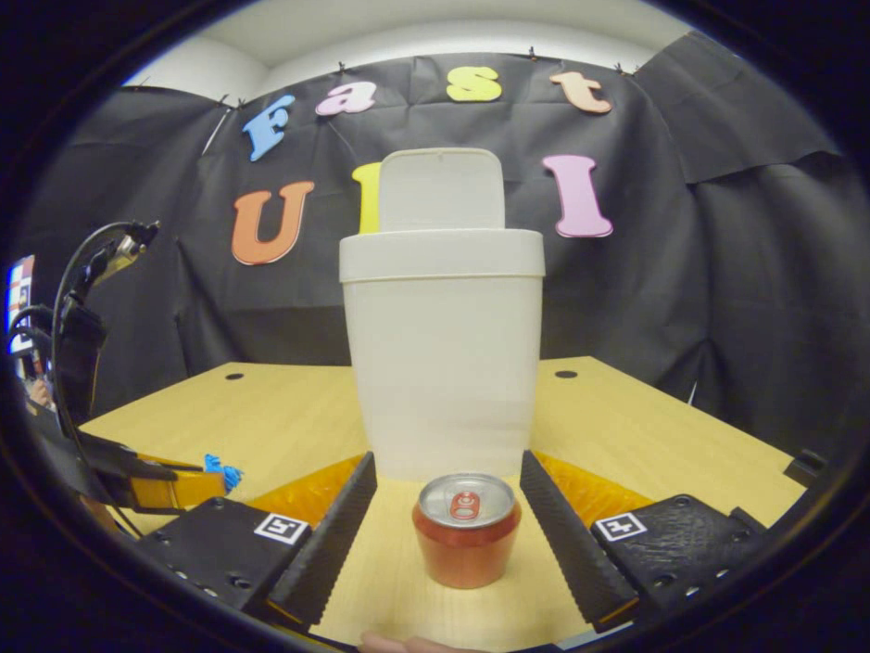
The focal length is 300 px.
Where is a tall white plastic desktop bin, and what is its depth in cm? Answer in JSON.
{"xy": [440, 275], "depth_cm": 24.8}
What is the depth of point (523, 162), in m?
0.689
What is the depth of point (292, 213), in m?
0.739
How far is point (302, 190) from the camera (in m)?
0.730
